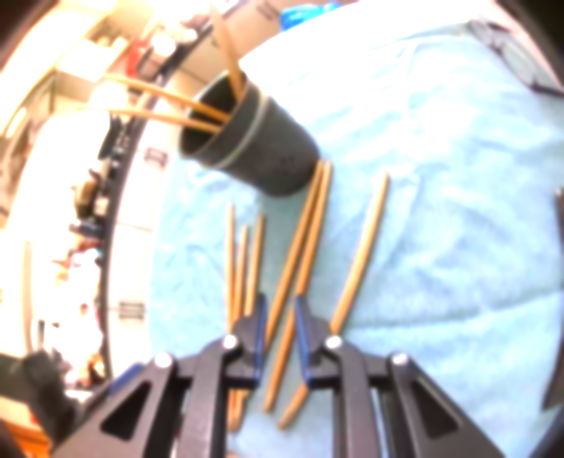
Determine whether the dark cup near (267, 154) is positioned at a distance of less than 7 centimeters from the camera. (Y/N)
N
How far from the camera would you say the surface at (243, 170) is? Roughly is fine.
The surface at (243, 170) appears at a camera distance of 16 centimeters.
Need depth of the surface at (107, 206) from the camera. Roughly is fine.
The surface at (107, 206) appears at a camera distance of 81 centimeters.
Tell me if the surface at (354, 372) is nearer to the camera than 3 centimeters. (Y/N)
N
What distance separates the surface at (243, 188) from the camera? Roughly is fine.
From the viewpoint of this photo, the surface at (243, 188) is 24 centimeters away.
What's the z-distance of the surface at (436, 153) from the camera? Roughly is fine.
The estimated depth of the surface at (436, 153) from the camera is 13 centimeters.
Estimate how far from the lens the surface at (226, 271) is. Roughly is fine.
The range from the camera to the surface at (226, 271) is 23 centimeters.
